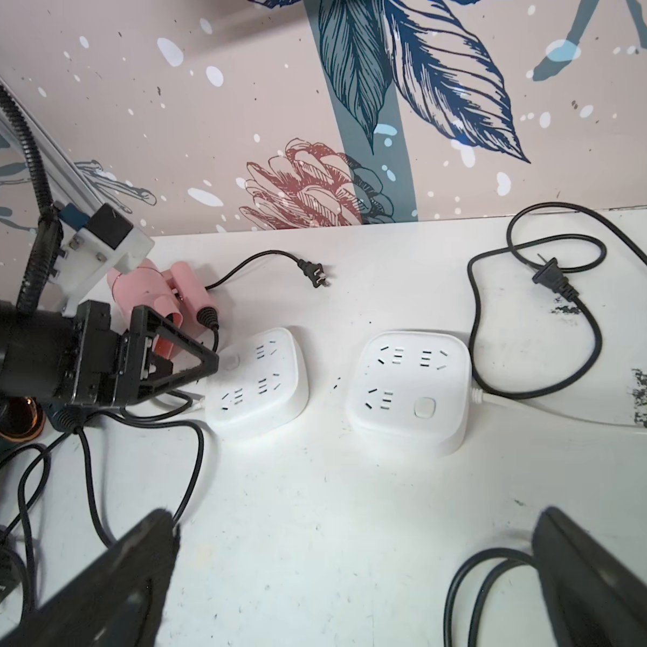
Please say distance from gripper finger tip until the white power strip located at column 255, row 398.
261 mm

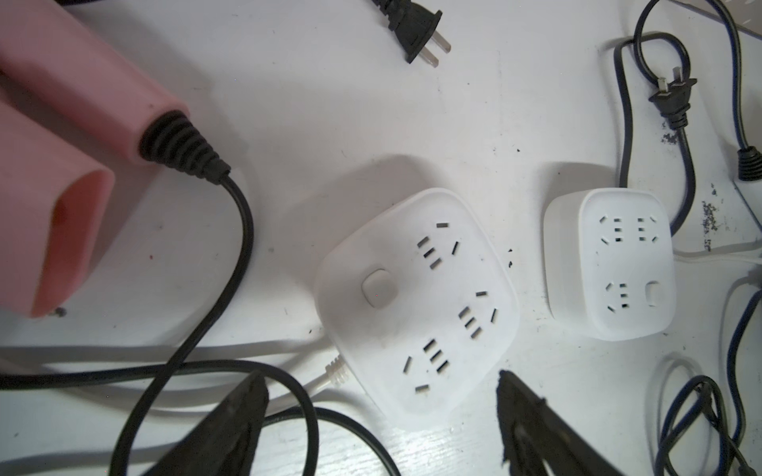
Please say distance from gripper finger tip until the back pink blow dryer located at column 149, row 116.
131 mm

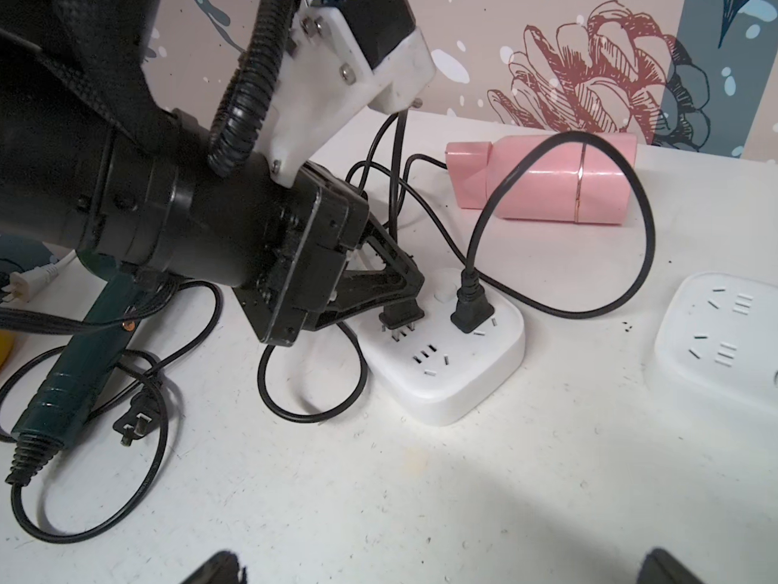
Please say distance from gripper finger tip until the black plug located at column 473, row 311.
180 mm

